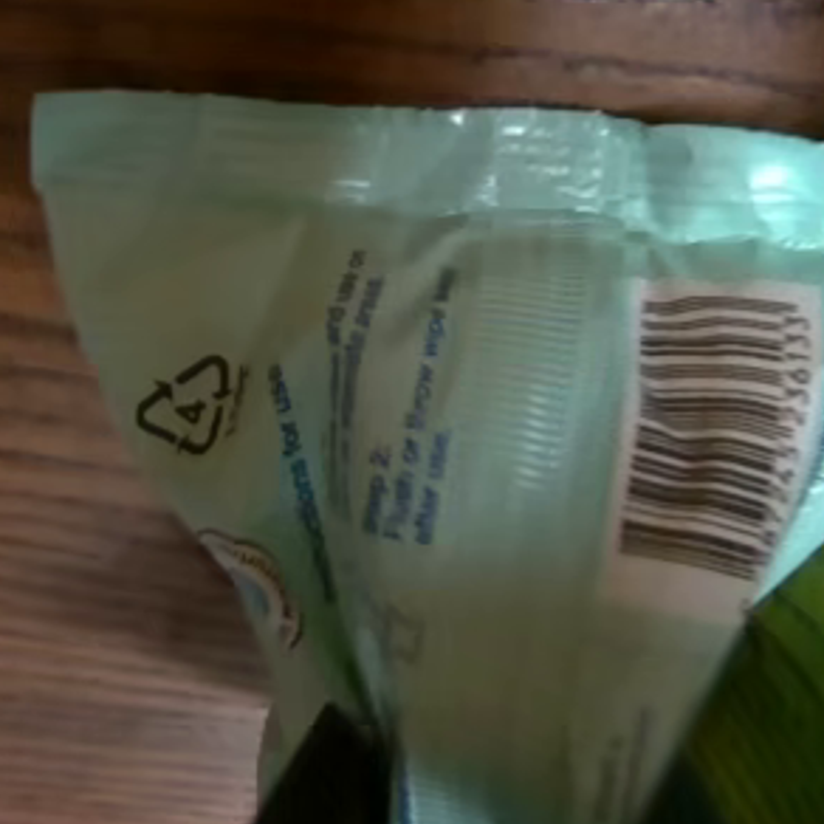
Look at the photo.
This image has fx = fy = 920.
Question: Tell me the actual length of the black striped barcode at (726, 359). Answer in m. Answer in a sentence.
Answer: The length of the black striped barcode at (726, 359) is about 0.023m.

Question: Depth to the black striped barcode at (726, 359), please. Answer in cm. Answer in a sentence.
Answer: The camera is separated from the black striped barcode at (726, 359) by 7.5cm.

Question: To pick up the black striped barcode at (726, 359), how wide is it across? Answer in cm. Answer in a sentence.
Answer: The physical width of the black striped barcode at (726, 359) comes out to 1.4cm.

